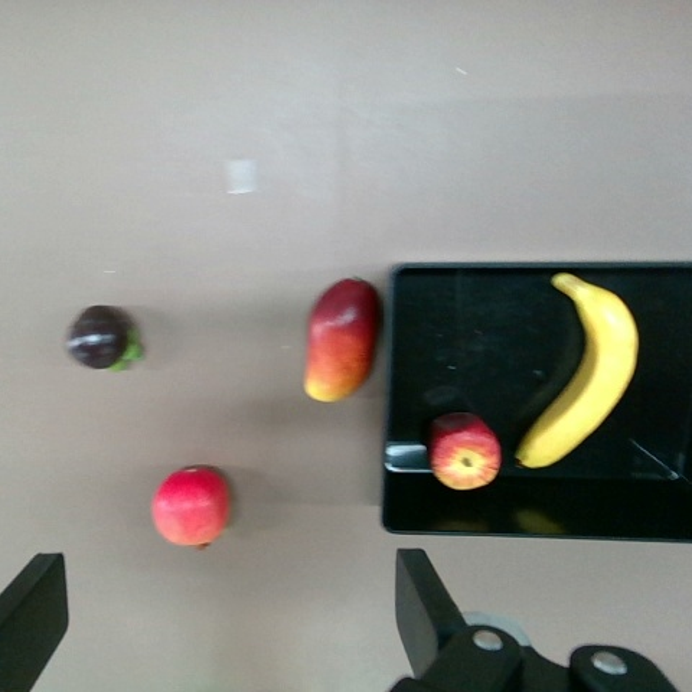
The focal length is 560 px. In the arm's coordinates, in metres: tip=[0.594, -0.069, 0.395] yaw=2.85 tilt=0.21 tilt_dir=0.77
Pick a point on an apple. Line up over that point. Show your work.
Apple: at (464, 453)
Going straight down, the gripper lands at: (301, 304)
Gap right in the image ≈ 0.153 m
Gap up in the image ≈ -0.127 m
Image right, in the arm's axes = (cos(yaw), sin(yaw)) = (cos(2.85), sin(2.85)) = (-0.958, 0.287)
Image up, in the arm's axes = (-sin(yaw), cos(yaw)) = (-0.287, -0.958)
Move = gap right · image right + gap up · image up = 0.153 · (-0.958, 0.287) + (-0.127) · (-0.287, -0.958) = (-0.110, 0.166) m
Goal = tip + move = (0.594, -0.069) + (-0.110, 0.166) = (0.484, 0.097) m
Length of the move = √((-0.110)² + 0.166²) = 0.199 m
Lined up before the move (within 0.02 m)? 0.199 ≥ 0.02, so no
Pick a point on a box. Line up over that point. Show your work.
Box: at (485, 339)
Going straight down, the gripper lands at: (301, 304)
Gap right in the image ≈ 0.179 m
Gap up in the image ≈ -0.034 m
Image right, in the arm's axes = (cos(yaw), sin(yaw)) = (cos(2.85), sin(2.85)) = (-0.958, 0.287)
Image up, in the arm's axes = (-sin(yaw), cos(yaw)) = (-0.287, -0.958)
Move = gap right · image right + gap up · image up = 0.179 · (-0.958, 0.287) + (-0.034) · (-0.287, -0.958) = (-0.162, 0.084) m
Goal = tip + move = (0.594, -0.069) + (-0.162, 0.084) = (0.432, 0.015) m
Length of the move = √((-0.162)² + 0.084²) = 0.182 m
Lined up before the move (within 0.02 m)? 0.182 ≥ 0.02, so no
